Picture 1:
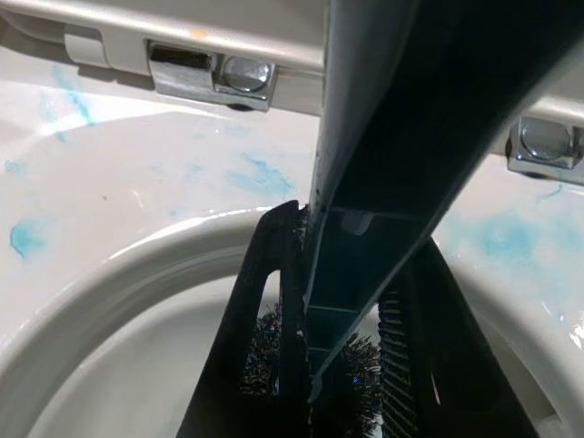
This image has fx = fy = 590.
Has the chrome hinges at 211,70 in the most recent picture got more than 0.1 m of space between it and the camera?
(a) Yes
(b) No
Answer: (a)
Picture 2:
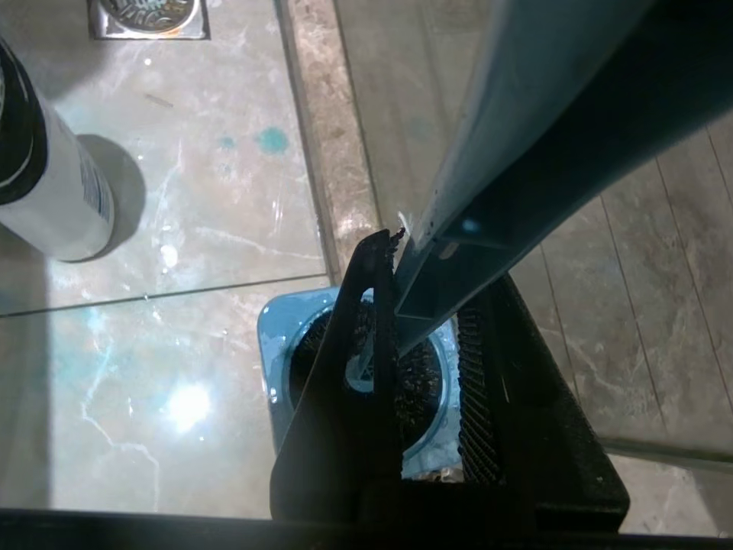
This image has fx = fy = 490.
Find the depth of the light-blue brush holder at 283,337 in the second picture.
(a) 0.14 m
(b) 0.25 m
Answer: (b)
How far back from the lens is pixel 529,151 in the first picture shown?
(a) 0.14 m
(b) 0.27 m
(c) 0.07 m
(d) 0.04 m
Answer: (b)
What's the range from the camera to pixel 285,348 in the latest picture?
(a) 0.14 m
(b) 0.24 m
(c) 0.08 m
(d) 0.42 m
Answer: (b)
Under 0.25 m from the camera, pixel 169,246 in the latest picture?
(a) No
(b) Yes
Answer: (a)
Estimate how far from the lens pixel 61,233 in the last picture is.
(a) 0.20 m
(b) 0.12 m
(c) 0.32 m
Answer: (c)
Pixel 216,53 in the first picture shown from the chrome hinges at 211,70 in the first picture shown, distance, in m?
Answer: 0.01 m
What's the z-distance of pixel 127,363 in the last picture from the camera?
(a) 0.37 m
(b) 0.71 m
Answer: (a)
